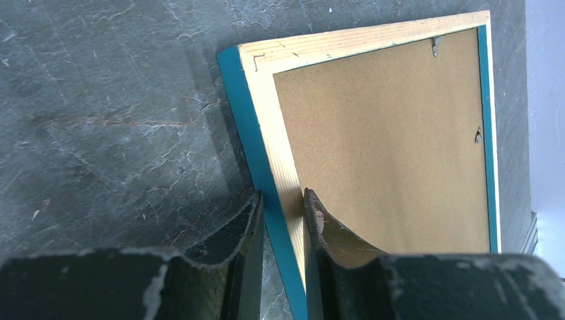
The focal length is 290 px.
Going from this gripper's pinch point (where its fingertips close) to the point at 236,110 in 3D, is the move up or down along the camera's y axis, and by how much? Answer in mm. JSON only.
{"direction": "up", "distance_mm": 42}

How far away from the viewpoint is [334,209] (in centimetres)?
17.9

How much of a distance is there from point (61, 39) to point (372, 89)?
0.17 m

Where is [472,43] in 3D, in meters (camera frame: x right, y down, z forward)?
(0.201, -0.128, 0.309)

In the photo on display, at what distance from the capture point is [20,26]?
0.09m

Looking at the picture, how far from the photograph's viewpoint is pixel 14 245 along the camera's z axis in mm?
93

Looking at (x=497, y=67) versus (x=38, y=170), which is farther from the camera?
(x=497, y=67)

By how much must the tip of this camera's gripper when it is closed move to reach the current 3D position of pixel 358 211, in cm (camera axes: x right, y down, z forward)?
(5.0, 1.5, 4.6)

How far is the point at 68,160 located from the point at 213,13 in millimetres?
86

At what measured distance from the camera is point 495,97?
1.346 feet

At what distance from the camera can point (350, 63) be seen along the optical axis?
0.588 ft

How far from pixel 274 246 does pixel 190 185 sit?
2.24 inches

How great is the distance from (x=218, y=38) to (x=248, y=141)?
5.0 cm

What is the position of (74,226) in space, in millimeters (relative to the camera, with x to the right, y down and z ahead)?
(-76, 23, 102)

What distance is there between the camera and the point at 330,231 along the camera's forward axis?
0.09 metres

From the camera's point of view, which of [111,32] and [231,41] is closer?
[111,32]

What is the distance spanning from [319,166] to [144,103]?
0.10m

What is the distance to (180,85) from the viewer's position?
124mm

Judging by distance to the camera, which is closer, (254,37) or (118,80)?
(118,80)

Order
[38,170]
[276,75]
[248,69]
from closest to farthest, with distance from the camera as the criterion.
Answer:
1. [38,170]
2. [248,69]
3. [276,75]

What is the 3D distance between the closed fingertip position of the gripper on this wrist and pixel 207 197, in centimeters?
3.8

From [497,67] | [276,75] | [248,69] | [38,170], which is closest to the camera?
[38,170]

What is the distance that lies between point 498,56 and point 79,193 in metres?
0.51

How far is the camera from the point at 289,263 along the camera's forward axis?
15.3 centimetres

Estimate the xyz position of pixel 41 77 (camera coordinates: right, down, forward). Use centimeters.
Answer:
(-8.1, -2.8, 9.4)

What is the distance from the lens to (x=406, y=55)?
0.727ft

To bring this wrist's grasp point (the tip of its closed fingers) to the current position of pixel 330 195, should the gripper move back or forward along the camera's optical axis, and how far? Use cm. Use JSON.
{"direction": "forward", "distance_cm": 2.7}
